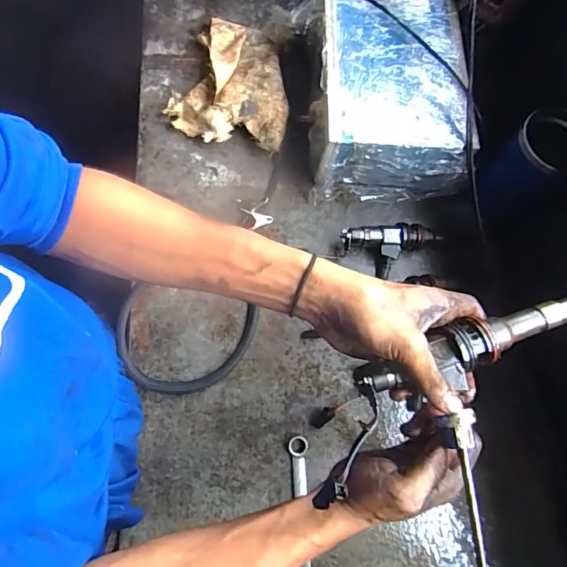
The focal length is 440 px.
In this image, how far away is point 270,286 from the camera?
343 mm

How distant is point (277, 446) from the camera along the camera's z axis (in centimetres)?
54.8

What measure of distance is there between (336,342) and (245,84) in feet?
1.50

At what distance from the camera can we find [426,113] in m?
0.56

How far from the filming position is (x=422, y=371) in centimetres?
32.0

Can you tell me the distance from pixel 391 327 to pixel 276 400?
0.28 meters

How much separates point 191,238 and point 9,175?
13.1cm

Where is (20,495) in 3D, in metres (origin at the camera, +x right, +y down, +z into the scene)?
(-0.169, 0.135, 0.284)

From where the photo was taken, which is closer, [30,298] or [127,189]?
[30,298]

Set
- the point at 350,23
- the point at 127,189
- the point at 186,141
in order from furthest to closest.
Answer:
the point at 186,141 → the point at 350,23 → the point at 127,189

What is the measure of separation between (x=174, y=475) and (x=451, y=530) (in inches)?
12.70

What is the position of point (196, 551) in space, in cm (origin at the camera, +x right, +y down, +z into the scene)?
(-6.9, 20.4, 35.3)

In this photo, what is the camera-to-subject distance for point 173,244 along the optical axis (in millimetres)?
345

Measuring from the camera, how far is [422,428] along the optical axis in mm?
387

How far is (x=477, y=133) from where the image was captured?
56.2cm

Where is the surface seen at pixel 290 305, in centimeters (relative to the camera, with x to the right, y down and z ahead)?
(0.3, 1.6, 35.0)

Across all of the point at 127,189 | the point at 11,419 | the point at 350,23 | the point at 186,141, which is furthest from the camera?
the point at 186,141

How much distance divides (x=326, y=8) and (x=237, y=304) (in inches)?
16.73

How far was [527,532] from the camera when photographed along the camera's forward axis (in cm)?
59.4

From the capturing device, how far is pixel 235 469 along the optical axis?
0.54m

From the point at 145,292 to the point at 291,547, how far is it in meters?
0.35

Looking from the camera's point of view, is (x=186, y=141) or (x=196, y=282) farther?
(x=186, y=141)

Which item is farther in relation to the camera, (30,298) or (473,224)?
(473,224)
